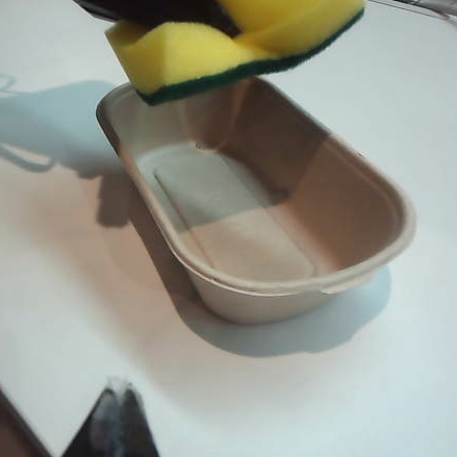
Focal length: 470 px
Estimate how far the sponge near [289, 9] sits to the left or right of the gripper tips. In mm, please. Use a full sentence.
Measured left/right from the fingertips, the sponge near [289, 9] sits 61 mm to the right.

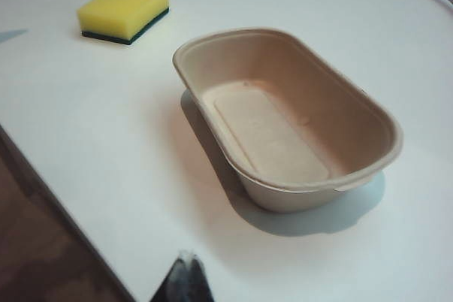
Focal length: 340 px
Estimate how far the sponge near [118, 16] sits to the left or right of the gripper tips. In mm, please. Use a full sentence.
Measured left/right from the fingertips, the sponge near [118, 16] sits 108 mm to the left.

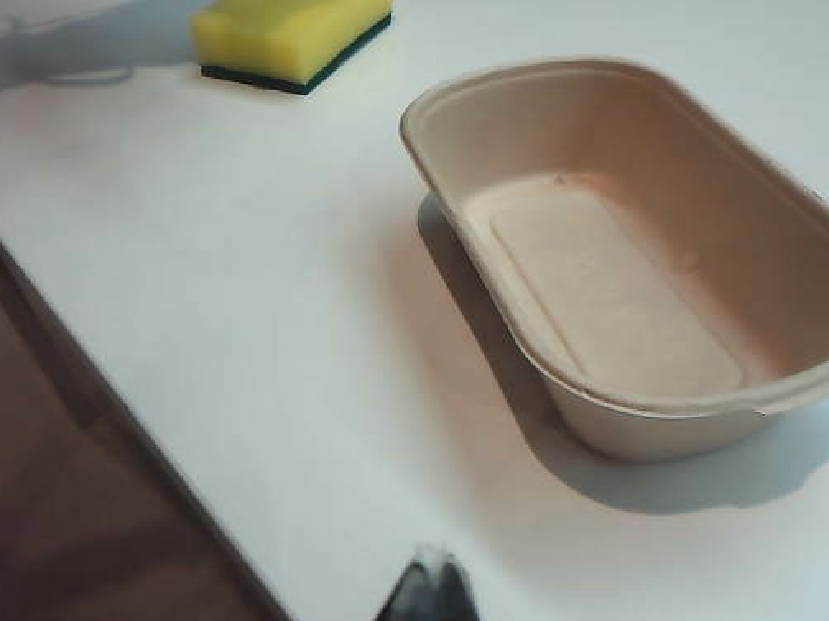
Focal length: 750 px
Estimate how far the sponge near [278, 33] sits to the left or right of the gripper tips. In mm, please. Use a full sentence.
Measured left/right from the fingertips, the sponge near [278, 33] sits 110 mm to the left.

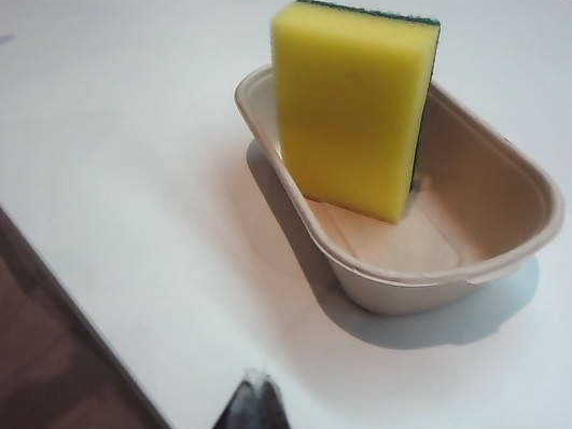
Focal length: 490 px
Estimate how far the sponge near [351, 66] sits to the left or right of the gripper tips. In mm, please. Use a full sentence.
Measured left/right from the fingertips, the sponge near [351, 66] sits 28 mm to the right.

